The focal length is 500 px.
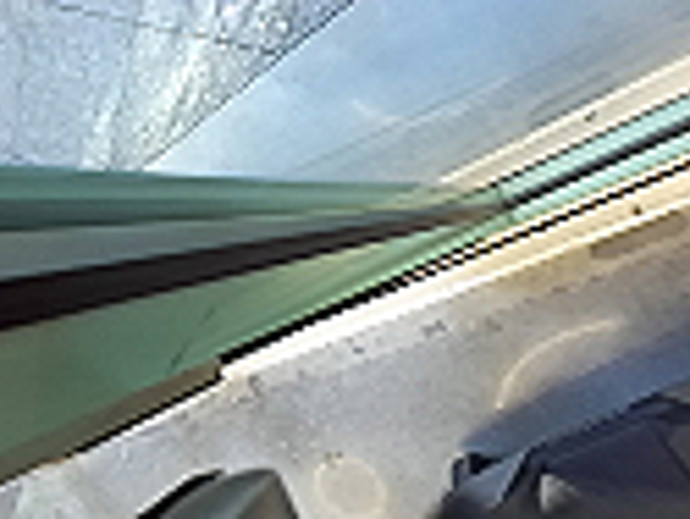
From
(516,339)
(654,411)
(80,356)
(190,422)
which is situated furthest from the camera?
(190,422)

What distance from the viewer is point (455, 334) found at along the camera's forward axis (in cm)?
114.0

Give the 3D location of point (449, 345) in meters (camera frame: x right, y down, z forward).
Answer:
(0.236, 0.194, 1.146)

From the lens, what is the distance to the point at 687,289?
953 millimetres

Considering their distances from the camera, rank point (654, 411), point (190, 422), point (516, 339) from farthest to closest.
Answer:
point (190, 422) > point (516, 339) > point (654, 411)

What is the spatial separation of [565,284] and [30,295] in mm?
1052

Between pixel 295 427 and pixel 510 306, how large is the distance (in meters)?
0.647

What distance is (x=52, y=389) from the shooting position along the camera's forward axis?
14.2cm

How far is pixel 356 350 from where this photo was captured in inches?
49.01

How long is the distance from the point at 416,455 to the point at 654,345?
0.557m

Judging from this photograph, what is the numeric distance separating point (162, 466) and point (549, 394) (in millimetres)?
1163

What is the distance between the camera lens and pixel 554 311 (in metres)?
1.049

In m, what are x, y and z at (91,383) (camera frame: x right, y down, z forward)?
(-0.080, 0.039, 0.154)

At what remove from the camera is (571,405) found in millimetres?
1046

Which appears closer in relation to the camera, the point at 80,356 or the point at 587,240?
the point at 80,356

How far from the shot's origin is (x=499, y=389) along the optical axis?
110.5 centimetres

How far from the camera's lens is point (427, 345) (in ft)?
3.834

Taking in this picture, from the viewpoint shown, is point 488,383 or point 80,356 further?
point 488,383

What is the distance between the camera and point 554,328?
105.1 cm

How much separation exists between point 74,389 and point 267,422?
50.76 inches

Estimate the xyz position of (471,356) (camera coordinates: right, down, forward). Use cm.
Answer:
(28.0, 21.5, 112.7)

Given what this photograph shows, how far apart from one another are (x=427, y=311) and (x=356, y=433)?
1.207ft

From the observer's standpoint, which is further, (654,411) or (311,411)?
(311,411)
